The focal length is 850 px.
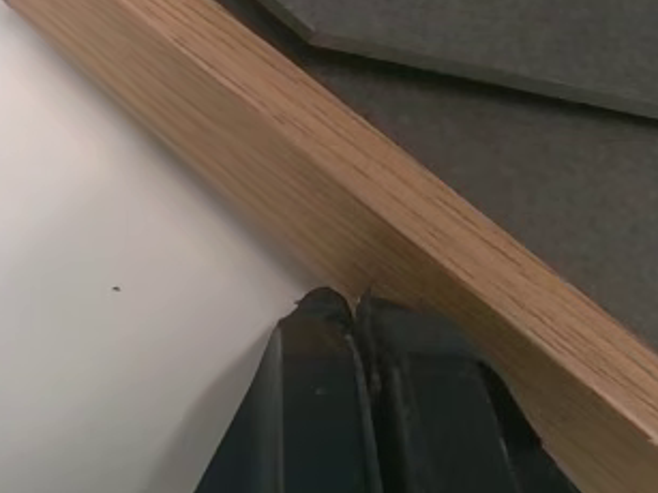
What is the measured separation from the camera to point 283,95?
0.099m

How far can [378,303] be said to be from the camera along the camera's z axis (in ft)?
0.304

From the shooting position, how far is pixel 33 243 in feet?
0.362

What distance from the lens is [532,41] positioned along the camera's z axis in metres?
0.109

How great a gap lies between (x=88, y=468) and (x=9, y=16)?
0.241 feet

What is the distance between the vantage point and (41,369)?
0.102m

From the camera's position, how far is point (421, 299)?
0.318 feet

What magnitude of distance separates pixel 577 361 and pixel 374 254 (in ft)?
0.082

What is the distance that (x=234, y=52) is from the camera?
101mm

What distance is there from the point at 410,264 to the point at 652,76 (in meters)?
0.045

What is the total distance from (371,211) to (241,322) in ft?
0.087

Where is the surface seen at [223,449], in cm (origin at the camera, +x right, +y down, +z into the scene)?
(-0.9, 1.7, 7.1)

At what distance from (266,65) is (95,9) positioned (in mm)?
26

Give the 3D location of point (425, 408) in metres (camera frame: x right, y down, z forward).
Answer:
(0.008, 0.013, 0.068)

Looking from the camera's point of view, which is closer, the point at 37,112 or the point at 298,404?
the point at 298,404

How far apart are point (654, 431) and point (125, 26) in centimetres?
7.7

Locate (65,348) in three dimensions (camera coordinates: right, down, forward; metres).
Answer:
(-0.033, 0.013, 0.104)

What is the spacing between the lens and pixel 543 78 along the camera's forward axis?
10.6 centimetres

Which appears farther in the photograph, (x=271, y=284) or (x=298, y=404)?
(x=271, y=284)

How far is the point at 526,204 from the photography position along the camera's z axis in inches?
3.97
